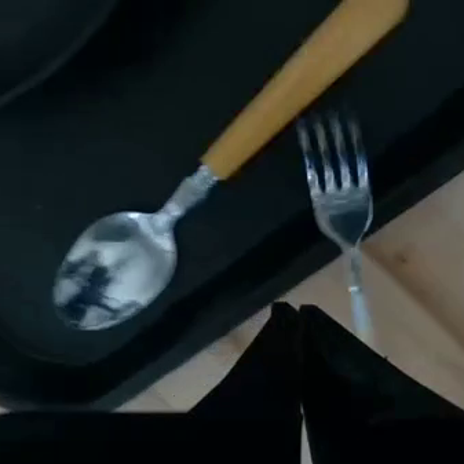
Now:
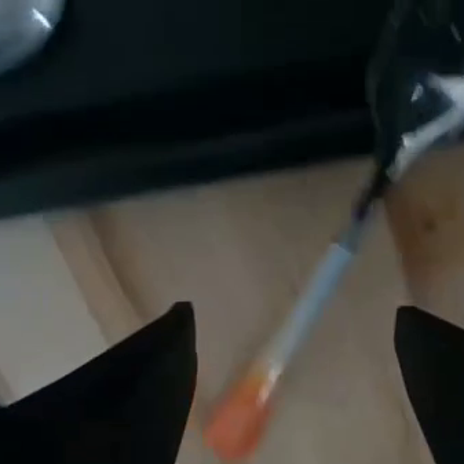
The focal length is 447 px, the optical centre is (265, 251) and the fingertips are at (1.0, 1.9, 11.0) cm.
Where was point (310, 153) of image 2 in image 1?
[323, 265]
